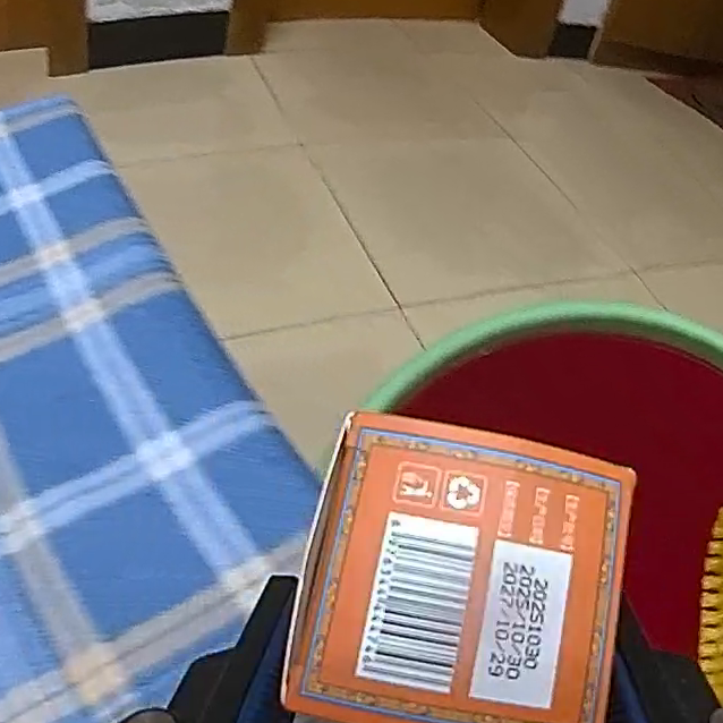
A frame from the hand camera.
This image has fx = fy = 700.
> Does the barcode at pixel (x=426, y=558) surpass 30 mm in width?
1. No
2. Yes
1. No
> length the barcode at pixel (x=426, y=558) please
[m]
0.023 m
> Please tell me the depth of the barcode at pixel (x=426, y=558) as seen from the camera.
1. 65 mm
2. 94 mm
2. 94 mm
